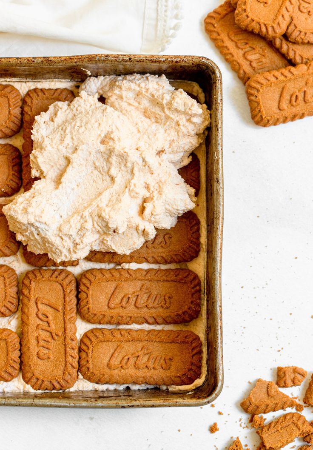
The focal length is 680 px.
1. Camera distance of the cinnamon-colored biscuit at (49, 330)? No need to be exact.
360 mm
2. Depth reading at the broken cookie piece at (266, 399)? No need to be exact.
383 mm
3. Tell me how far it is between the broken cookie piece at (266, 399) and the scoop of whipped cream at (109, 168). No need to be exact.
157 mm
